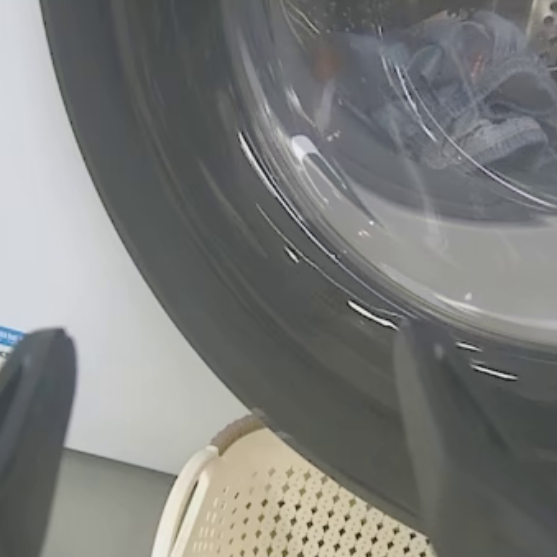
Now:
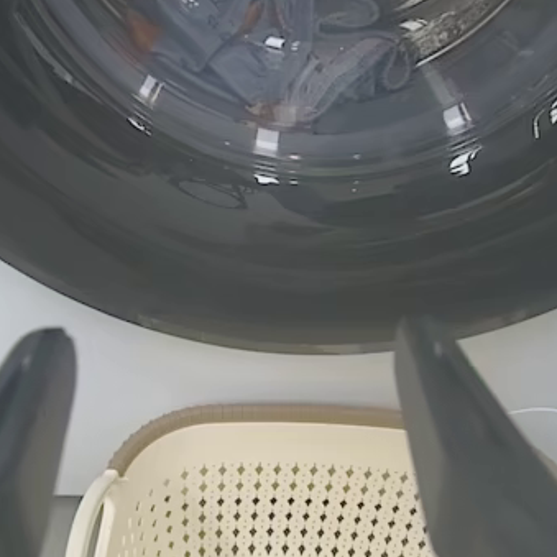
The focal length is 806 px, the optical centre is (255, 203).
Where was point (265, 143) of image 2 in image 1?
[411, 181]
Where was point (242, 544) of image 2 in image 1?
[308, 553]
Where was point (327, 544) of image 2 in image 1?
out of view
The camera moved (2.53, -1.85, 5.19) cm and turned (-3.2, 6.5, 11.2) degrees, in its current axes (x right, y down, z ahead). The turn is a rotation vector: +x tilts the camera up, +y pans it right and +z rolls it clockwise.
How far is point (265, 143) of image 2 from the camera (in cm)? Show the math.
Same point in image 1: (411, 181)
Lens distortion: small
Corrected for the turn = (411, 181) rotated by (3.2, -6.5, -11.2) degrees = (307, 116)
Shift in x = 307 - 265 = 42 px
Pixels from centre = 307 - 255 = 52 px
Depth = (focal length × move right - pixels from centre × move ahead) / shift = (806 × 2.53 - 52 × 5.19) / 42 = (2039.18 - 269.88) / 42 = 1769.3 / 42 = 42.1 cm
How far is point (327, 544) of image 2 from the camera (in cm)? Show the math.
Same point in image 1: out of view, so can't triangulate
Estimated depth ≈ 55.9 cm
